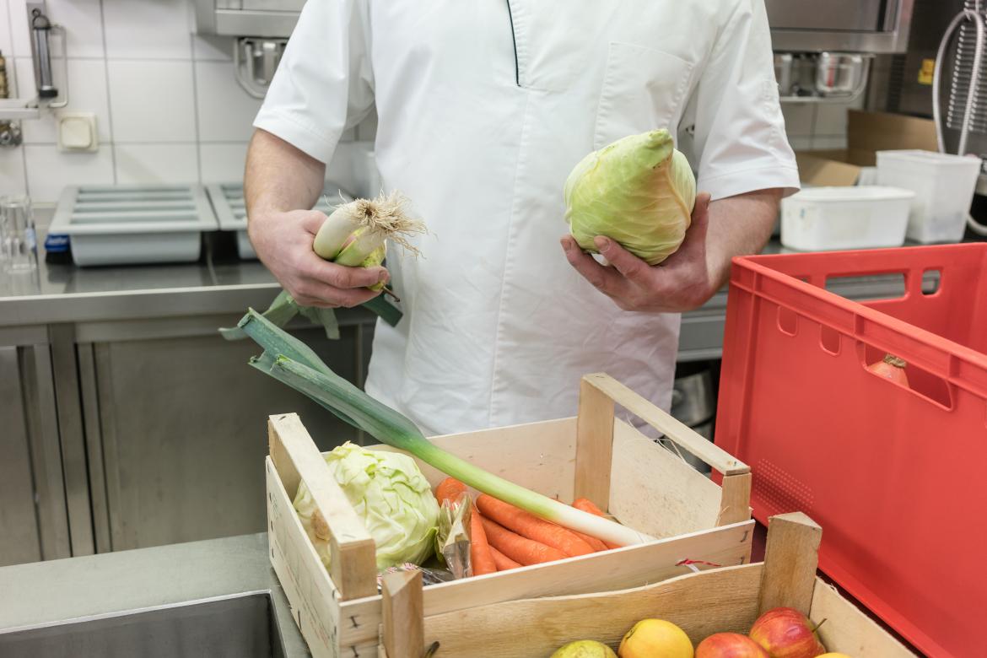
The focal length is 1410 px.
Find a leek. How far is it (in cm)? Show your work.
Position in the image: (405, 430)
Edge pixels: (239, 324), (642, 542)
Apparent size = √((642 - 239)² + (542 - 324)²) = 458 px
Physical size ≈ 46.9 cm
Depth = focal length × physical size / apparent size = 1410 × 46.9 / 458 = 144.4 cm
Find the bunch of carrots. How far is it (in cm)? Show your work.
Position in the image: (516, 533)
Edge pixels: (435, 497), (617, 547)
Apparent size = √((617 - 435)² + (547 - 497)²) = 189 px
Physical size ≈ 19.3 cm
Depth = focal length × physical size / apparent size = 1410 × 19.3 / 189 = 144.0 cm
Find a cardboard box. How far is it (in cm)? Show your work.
Position in the image: (865, 147)
Edge pixels: (799, 174), (930, 120)
Apparent size = √((930 - 799)² + (174 - 120)²) = 142 px
Physical size ≈ 31.1 cm
Depth = focal length × physical size / apparent size = 1410 × 31.1 / 142 = 308.8 cm
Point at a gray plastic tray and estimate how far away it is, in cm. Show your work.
Position in the image: (133, 224)
Edge pixels: (48, 228), (216, 222)
Apparent size = √((216 - 48)² + (228 - 222)²) = 168 px
Physical size ≈ 28.0 cm
Depth = focal length × physical size / apparent size = 1410 × 28.0 / 168 = 235.0 cm
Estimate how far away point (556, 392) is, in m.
1.841
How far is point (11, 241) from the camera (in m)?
2.307
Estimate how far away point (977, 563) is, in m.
1.297
